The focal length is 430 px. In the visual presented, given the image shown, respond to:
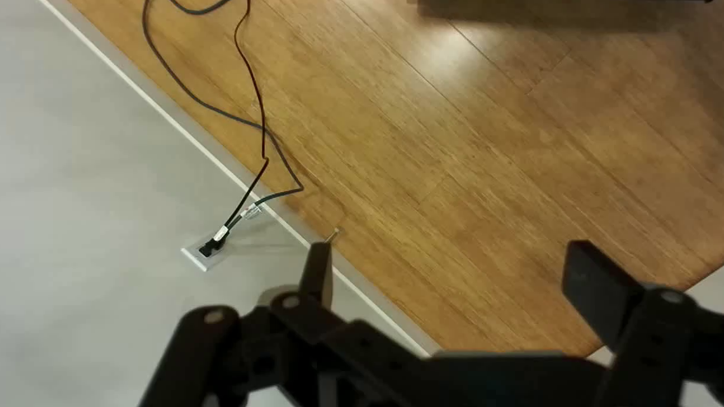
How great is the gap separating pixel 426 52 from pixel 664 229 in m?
0.756

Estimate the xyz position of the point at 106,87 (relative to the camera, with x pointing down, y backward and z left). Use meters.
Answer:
(-0.310, -1.163, 0.681)

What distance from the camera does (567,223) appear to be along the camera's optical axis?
114.0 centimetres

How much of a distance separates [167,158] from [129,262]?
388mm

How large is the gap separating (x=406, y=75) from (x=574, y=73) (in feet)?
1.342

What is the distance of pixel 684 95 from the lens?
1.005 metres

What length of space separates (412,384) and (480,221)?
1159mm

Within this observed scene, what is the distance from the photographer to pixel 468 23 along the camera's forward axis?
106.9 centimetres

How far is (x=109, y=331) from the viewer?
0.684 metres

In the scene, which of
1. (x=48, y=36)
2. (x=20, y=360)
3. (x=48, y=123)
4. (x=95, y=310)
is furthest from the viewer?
(x=48, y=36)

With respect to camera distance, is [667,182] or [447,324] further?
[447,324]

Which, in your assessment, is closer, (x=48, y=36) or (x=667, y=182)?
(x=667, y=182)

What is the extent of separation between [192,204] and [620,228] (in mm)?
1080

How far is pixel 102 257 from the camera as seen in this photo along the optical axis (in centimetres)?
77.2

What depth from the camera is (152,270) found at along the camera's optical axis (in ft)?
2.702

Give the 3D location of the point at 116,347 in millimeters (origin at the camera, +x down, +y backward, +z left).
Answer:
(224, -673, 380)

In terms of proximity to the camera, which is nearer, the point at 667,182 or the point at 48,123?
the point at 48,123

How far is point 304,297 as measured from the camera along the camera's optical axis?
118 mm

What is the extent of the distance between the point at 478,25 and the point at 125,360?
1.023m

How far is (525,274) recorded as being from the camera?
1.200 metres

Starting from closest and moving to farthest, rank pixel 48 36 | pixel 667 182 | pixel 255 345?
pixel 255 345 → pixel 667 182 → pixel 48 36

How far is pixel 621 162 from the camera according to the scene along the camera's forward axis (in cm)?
107.2

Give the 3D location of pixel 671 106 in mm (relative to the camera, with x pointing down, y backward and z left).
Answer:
(-229, -1016, -733)
